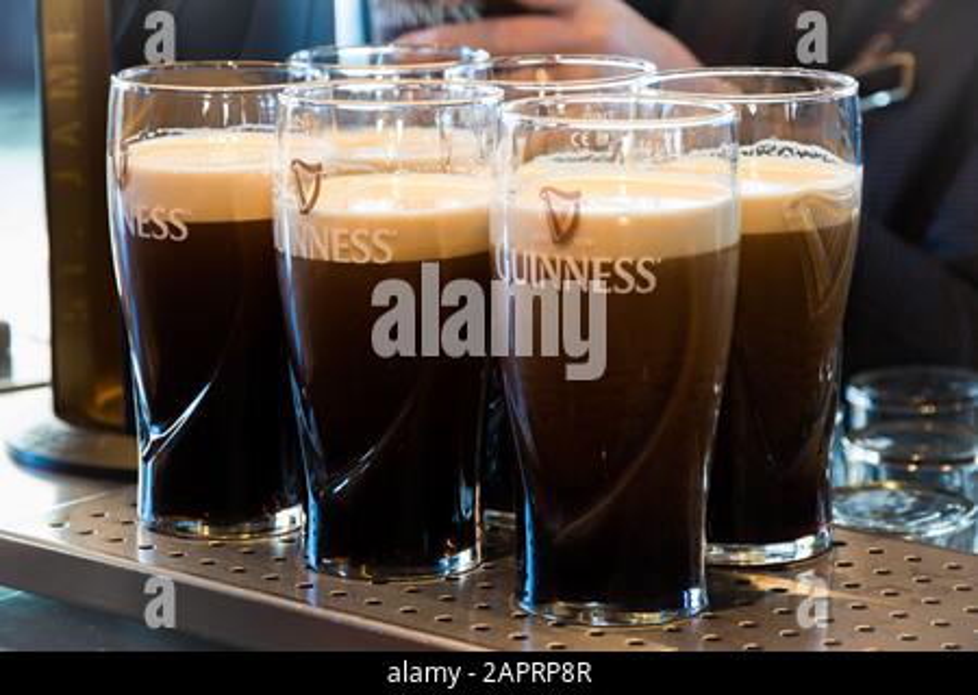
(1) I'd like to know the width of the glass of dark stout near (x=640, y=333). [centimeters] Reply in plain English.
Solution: The width across the glass of dark stout near (x=640, y=333) works out to 7.8cm.
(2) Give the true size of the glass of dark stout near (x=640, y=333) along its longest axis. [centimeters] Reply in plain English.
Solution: Measured end to end, the glass of dark stout near (x=640, y=333) is approximately 18.5cm.
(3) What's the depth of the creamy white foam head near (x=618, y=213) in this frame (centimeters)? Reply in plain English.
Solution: The estimated depth of the creamy white foam head near (x=618, y=213) from the camera is 108.9cm.
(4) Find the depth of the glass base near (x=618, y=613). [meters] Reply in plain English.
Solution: The estimated depth of the glass base near (x=618, y=613) from the camera is 1.139m.
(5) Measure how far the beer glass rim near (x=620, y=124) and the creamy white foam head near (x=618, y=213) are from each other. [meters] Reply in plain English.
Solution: The estimated distance from the creamy white foam head near (x=618, y=213) to the beer glass rim near (x=620, y=124) is 0.034m.
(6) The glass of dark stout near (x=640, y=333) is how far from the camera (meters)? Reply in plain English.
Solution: The distance from the camera to the glass of dark stout near (x=640, y=333) is 1.098m.
